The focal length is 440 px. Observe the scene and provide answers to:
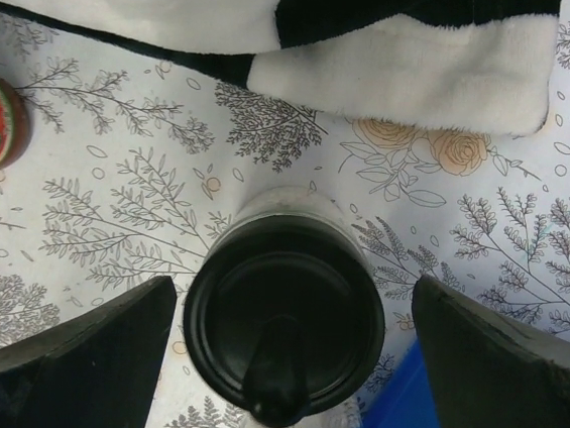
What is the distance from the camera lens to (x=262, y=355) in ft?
0.33

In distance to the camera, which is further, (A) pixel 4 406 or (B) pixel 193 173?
(B) pixel 193 173

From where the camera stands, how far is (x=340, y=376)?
0.424ft

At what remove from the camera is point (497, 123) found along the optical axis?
206 millimetres

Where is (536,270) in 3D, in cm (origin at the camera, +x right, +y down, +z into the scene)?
(13.8, 3.1, 23.4)

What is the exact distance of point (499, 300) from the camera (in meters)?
0.24

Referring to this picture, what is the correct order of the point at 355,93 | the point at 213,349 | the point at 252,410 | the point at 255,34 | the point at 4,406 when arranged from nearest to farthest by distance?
the point at 4,406 → the point at 252,410 → the point at 213,349 → the point at 255,34 → the point at 355,93

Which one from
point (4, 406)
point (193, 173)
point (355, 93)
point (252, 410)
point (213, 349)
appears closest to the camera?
point (4, 406)

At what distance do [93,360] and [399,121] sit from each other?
0.17m

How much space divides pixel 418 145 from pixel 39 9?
0.18 metres

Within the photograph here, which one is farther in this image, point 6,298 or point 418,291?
point 6,298

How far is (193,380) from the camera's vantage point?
0.25 meters

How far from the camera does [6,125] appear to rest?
8.28 inches

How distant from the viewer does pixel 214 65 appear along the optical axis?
0.698 feet

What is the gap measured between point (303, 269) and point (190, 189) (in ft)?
0.41

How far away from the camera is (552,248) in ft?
0.76

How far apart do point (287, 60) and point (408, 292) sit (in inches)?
5.41

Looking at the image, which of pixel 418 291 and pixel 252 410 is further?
pixel 418 291

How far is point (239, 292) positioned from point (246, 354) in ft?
0.06

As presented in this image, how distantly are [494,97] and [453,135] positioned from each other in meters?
0.03

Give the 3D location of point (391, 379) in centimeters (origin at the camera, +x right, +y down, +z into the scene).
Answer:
(6.1, 9.4, 24.4)

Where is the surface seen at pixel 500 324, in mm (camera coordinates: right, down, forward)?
(48, 24, 94)

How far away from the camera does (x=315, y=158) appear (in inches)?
9.03
